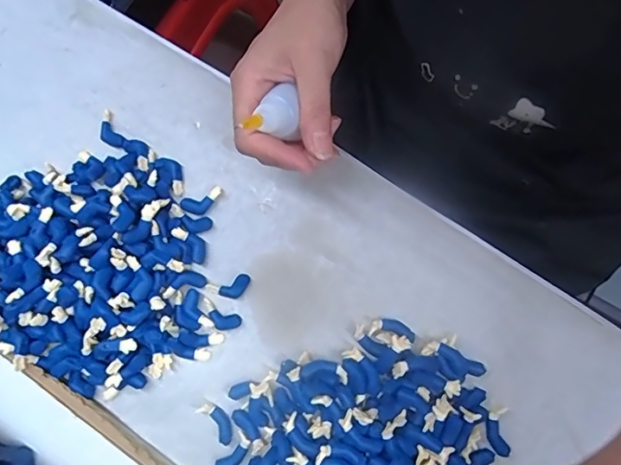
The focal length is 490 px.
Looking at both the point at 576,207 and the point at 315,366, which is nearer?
the point at 315,366

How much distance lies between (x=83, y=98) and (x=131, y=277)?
137 mm

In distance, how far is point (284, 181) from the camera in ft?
1.095

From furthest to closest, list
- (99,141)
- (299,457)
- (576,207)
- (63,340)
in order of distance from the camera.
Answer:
(576,207)
(99,141)
(63,340)
(299,457)

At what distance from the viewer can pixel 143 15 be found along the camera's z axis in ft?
1.793

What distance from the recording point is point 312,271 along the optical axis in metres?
0.325

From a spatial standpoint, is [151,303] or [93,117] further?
[93,117]

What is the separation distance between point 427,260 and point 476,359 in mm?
69

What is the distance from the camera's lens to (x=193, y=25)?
642 mm

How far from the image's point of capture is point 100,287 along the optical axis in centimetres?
30.5

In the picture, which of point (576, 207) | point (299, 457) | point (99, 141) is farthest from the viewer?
point (576, 207)

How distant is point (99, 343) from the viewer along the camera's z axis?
304 mm

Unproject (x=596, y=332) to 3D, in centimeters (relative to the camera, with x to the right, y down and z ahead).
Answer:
(18.1, 6.3, 31.0)

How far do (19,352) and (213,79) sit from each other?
217 millimetres

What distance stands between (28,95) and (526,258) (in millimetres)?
406

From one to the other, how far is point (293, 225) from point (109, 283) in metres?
0.123

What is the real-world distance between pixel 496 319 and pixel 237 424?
0.585 feet

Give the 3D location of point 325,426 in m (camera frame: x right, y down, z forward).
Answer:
(0.009, 0.116, 0.293)

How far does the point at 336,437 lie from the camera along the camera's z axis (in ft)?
0.956

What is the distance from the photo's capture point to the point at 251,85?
0.271 meters

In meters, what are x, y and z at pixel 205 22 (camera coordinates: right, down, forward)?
(-0.142, -0.285, 0.663)

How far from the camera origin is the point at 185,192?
1.102 ft

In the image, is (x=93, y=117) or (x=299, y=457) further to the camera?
(x=93, y=117)
